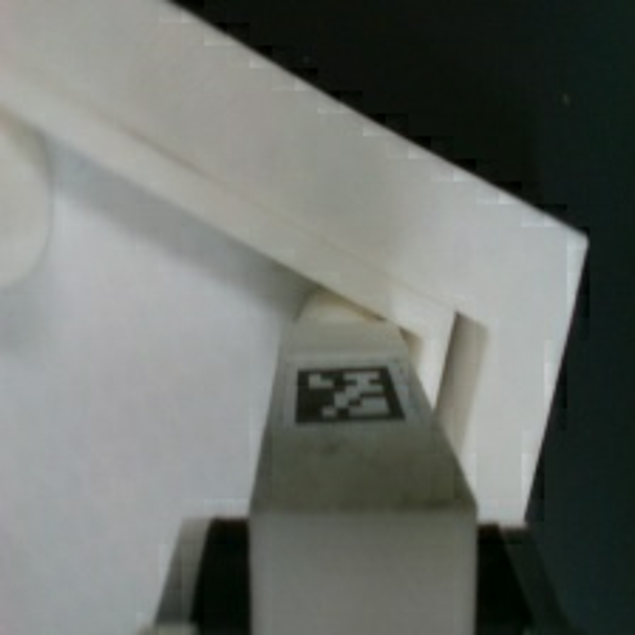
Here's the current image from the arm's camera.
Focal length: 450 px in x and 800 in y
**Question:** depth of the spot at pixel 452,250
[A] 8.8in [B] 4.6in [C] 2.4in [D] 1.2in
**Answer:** B

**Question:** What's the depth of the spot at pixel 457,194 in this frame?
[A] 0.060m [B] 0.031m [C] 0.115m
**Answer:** C

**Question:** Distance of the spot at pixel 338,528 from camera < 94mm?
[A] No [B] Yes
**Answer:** B

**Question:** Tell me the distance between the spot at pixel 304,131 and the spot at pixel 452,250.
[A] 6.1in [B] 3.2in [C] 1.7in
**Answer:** C

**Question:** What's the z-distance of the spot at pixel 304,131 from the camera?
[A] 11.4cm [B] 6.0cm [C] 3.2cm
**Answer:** A

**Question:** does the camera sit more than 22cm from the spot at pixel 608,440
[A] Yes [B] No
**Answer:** B

